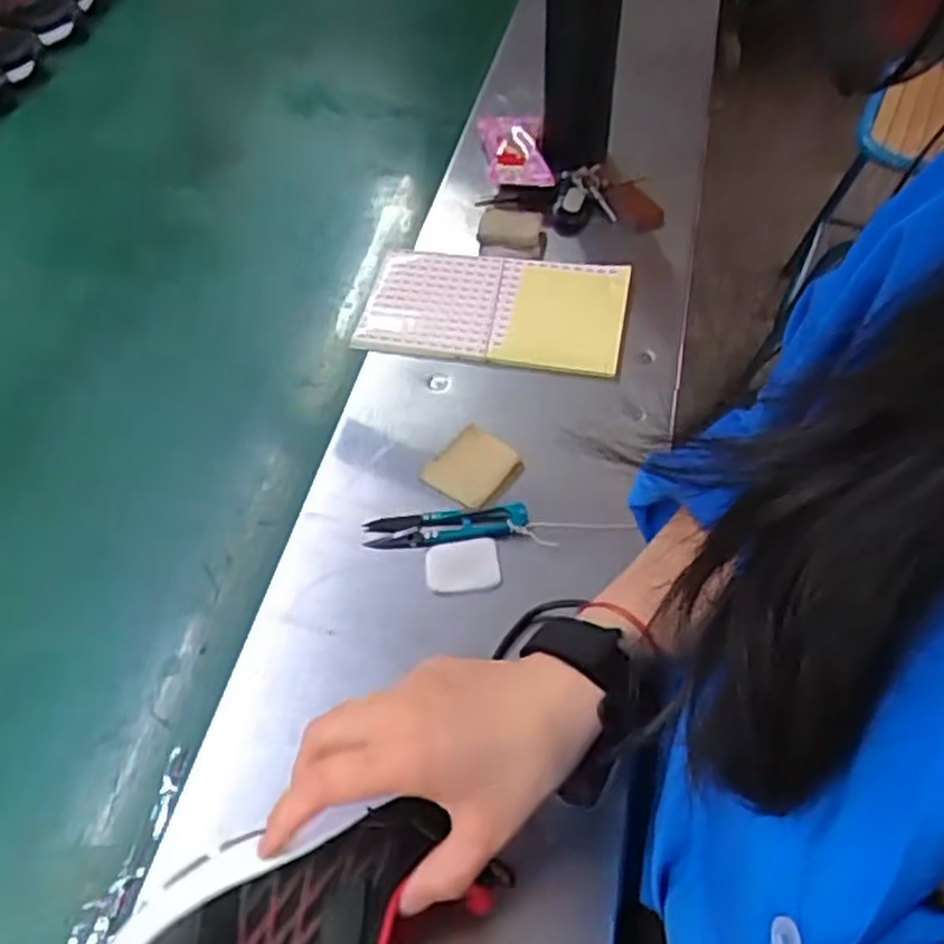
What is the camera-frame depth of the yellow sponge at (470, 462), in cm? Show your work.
Edges: (502, 440), (446, 497)
Actual size parallel to the image plane ~ 5.7 cm
Apparent size = sqrt((502 - 446)**2 + (497 - 440)**2) = 80 px
Focal length ~ 820 px
Distance from the camera = focal length * actual size / apparent size = 820 * 5.7 / 80 = 58.4 cm
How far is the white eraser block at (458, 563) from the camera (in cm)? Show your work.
Edges: (425, 566), (500, 566)
Actual size parallel to the image plane ~ 4.9 cm
Apparent size = 500 - 425 = 75 px
Distance from the camera = focal length * actual size / apparent size = 820 * 4.9 / 75 = 53.6 cm
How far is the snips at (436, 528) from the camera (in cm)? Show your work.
Edges: (365, 534), (529, 516)
Actual size parallel to the image plane ~ 11.0 cm
Apparent size = sqrt((529 - 365)**2 + (534 - 516)**2) = 165 px
Distance from the camera = focal length * actual size / apparent size = 820 * 11.0 / 165 = 54.7 cm
